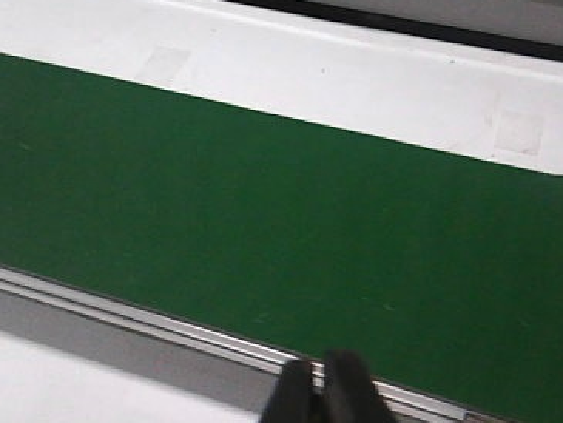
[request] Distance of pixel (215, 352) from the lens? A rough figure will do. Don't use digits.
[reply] Fourteen inches
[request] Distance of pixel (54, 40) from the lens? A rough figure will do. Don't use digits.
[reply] Twenty-five inches
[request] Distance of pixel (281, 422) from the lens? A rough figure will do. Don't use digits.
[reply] Four inches
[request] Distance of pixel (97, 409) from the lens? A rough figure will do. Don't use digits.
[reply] Sixteen inches
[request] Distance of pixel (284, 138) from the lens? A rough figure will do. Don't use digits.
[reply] Seventeen inches
